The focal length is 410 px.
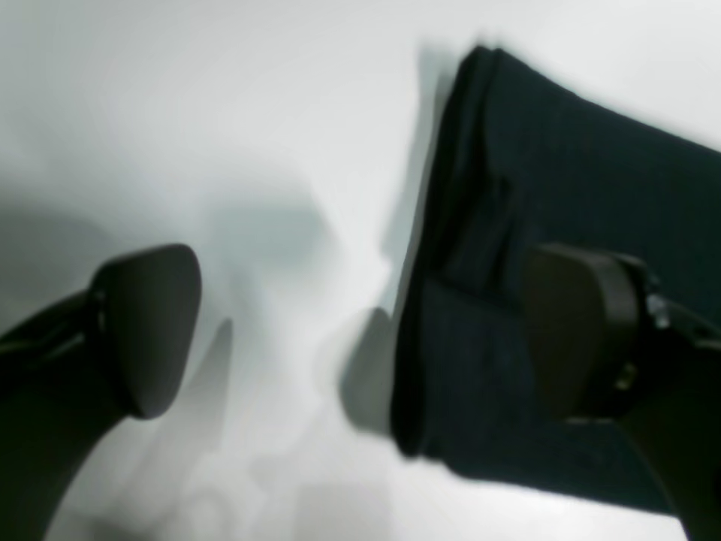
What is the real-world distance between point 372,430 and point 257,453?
49 millimetres

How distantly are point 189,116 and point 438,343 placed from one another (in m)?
0.148

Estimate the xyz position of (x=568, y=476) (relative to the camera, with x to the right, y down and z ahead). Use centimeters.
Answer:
(9.9, 9.8, 19.1)

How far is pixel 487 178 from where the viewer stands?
0.200m

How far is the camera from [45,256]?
156mm

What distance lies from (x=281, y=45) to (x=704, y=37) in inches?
9.96

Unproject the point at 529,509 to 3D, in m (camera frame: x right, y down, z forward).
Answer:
(0.079, 0.111, 0.186)

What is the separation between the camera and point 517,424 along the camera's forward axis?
0.615 feet

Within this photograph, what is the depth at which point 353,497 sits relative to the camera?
171 mm

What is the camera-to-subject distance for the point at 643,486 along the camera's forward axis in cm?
19.4

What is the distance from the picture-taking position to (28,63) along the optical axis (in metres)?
0.168

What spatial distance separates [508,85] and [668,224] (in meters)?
0.121

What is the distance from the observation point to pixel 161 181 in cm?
17.0

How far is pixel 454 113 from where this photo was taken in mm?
201

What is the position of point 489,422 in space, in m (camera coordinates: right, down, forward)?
(0.059, 0.070, 0.186)

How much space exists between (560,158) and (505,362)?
11.2 cm

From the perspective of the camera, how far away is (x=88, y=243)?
16.0cm

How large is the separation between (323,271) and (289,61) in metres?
0.098
